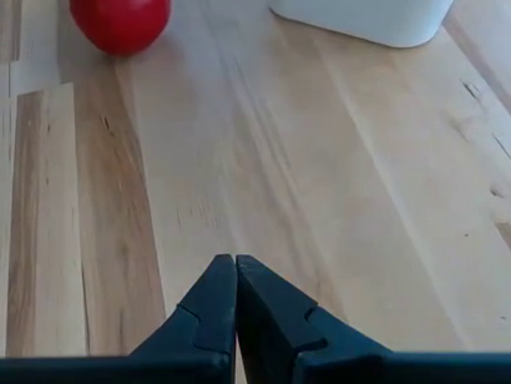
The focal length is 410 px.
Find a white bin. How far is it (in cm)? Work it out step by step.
Location: (389, 10)
Edges: (277, 12), (446, 12)
Span in the image = 446 - 277 = 169 px
Physical span ≈ 11.2 cm
Depth = focal length × physical span / span in the image = 410 × 11.2 / 169 = 27.2 cm
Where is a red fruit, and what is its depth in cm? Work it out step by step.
Location: (117, 4)
Edges: (74, 16), (168, 16)
Span in the image = 168 - 74 = 94 px
Physical span ≈ 6.6 cm
Depth = focal length × physical span / span in the image = 410 × 6.6 / 94 = 28.8 cm
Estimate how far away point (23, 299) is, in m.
0.224
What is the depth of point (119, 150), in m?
0.266
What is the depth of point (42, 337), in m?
0.213
